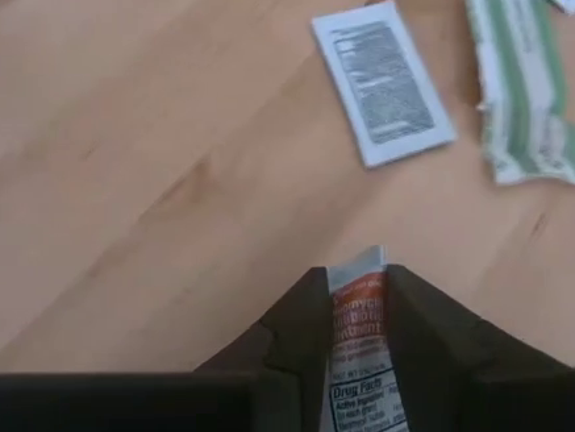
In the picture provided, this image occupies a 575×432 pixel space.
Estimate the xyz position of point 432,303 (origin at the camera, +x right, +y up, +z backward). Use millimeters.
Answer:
(28, -17, -80)

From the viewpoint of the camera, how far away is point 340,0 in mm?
155

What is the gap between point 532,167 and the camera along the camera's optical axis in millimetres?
134

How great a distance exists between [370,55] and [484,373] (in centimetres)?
12.1

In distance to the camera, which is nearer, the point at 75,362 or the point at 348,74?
the point at 75,362

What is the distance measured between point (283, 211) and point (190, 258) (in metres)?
0.031

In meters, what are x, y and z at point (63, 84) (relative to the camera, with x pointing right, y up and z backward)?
(-0.073, 0.043, -0.145)

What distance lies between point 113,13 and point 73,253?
85 mm

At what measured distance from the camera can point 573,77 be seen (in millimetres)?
147

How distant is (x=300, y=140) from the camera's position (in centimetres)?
13.9

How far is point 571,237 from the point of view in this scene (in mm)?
130

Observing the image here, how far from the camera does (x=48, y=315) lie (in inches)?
4.88

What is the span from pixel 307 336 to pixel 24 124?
123 mm

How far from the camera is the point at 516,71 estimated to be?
0.143 m

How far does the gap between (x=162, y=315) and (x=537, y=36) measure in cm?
16.1

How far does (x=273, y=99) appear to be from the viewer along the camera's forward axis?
0.143 m

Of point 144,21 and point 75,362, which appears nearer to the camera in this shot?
point 75,362

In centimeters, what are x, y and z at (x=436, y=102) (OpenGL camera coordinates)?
(5.2, 3.9, -14.3)

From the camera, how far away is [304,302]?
81mm

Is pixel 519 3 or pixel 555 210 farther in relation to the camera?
pixel 519 3
